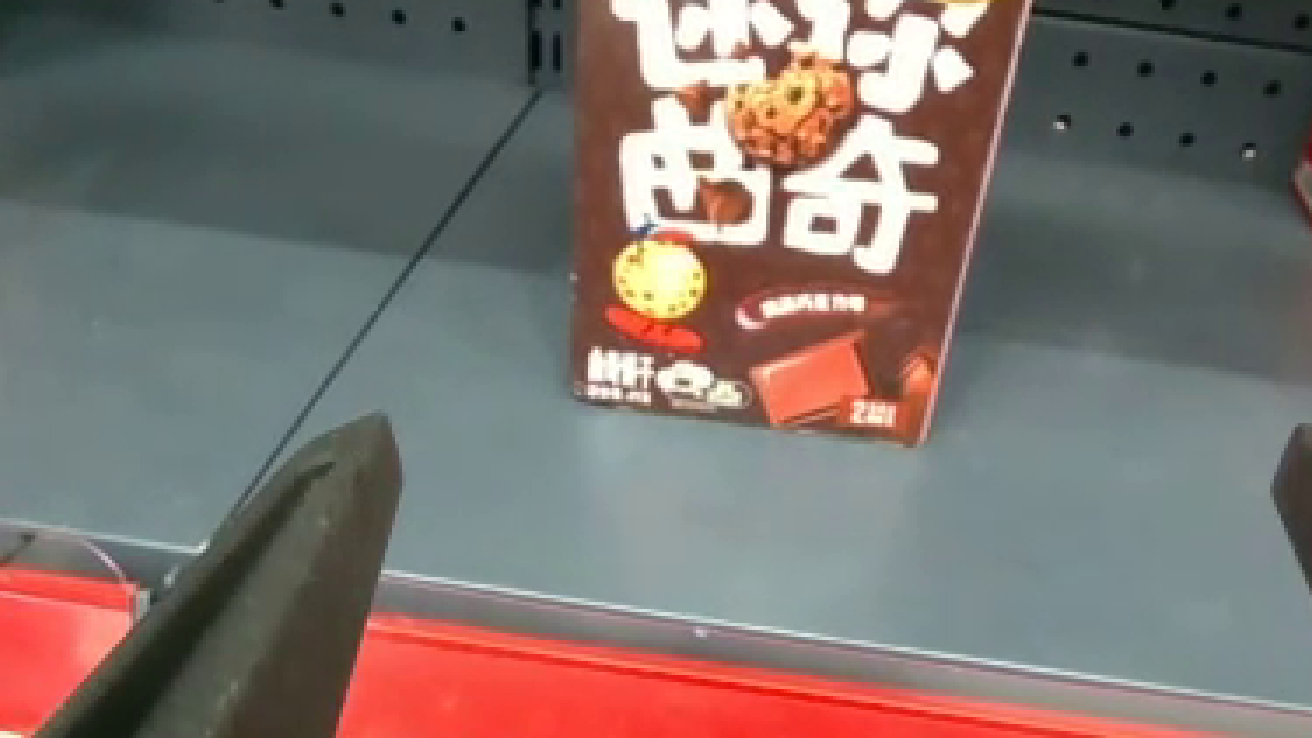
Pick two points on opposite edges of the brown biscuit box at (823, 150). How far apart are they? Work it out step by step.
Actual size ≈ 9.0 cm
Edges: (577, 145), (990, 154)
Apparent size = √((990 − 577)² + (154 − 145)²) = 413 px
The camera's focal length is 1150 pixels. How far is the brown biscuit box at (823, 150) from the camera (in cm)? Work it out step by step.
Depth = focal length × actual size ÷ apparent size = 1150 × 9.0 ÷ 413 = 25.1 cm
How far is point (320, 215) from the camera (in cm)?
35.9
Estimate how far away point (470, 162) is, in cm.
40.2
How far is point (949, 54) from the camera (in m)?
0.233
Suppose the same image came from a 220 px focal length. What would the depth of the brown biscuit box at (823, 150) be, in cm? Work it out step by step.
Depth = focal length × actual size ÷ apparent size = 220 × 9.0 ÷ 413 = 4.8 cm
